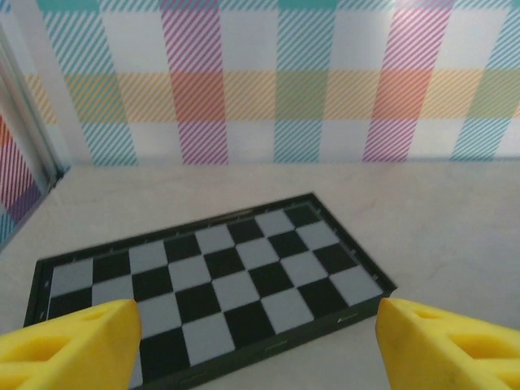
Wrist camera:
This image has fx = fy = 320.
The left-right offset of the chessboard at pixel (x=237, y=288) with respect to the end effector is 2 centimetres left.
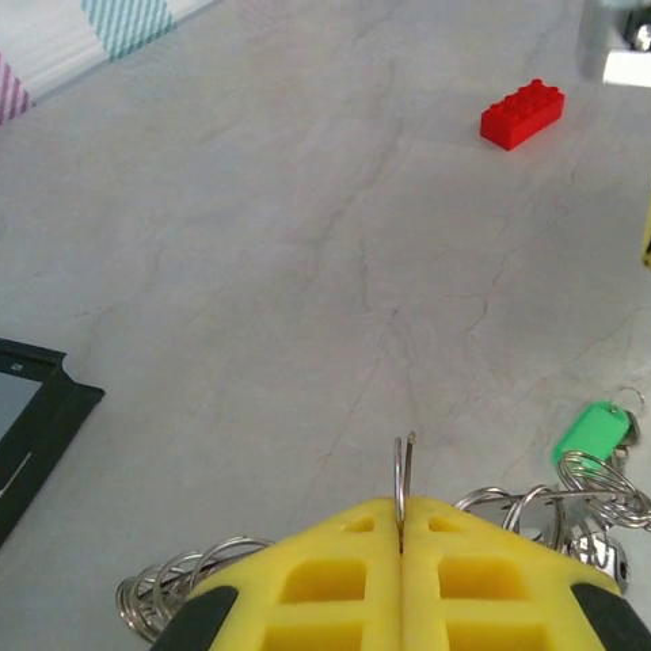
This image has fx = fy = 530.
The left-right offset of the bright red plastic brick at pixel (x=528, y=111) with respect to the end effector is 10 centimetres right.
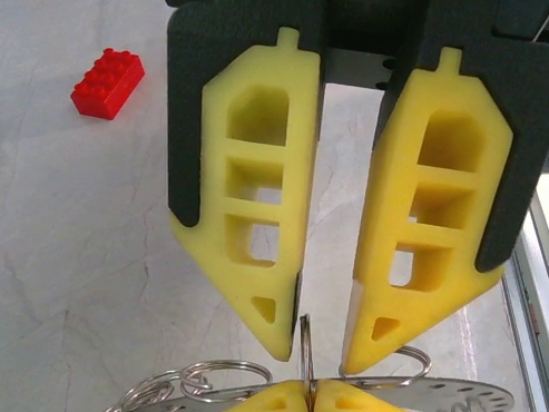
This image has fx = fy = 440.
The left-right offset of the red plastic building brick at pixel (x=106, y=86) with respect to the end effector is 17 centimetres left.
